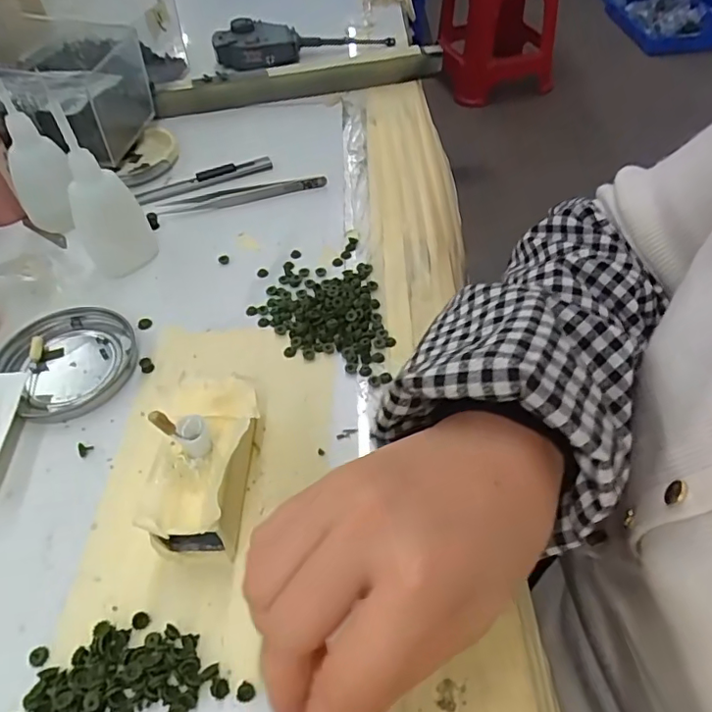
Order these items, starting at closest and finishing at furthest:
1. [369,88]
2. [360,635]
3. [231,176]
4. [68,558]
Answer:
[360,635] < [68,558] < [231,176] < [369,88]

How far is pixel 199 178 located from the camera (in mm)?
442

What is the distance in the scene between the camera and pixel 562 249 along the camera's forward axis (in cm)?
31.1

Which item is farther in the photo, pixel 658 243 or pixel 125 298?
pixel 125 298

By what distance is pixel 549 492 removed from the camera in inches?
8.04

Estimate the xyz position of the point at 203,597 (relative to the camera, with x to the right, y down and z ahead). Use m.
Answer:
(-0.066, 0.105, 0.243)

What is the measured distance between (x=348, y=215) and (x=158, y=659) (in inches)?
11.87

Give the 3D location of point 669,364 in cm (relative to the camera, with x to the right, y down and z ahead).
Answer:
(14.3, 0.4, 24.9)

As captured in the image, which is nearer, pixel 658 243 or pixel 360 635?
pixel 360 635

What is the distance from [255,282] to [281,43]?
0.337 meters

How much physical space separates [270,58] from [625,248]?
1.384 feet

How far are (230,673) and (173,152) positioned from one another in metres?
0.394

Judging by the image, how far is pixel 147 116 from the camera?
1.661 ft

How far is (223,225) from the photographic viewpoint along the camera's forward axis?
410 millimetres

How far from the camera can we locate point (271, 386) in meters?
0.315

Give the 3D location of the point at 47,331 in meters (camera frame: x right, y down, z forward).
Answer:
(-0.191, -0.015, 0.346)

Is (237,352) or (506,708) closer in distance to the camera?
(506,708)

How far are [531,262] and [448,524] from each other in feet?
0.692

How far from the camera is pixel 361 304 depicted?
339mm

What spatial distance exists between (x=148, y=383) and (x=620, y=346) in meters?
0.250

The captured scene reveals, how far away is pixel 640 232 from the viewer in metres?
0.309

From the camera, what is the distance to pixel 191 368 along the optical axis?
1.072 feet

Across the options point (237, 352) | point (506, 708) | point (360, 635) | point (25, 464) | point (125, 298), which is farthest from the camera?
point (125, 298)
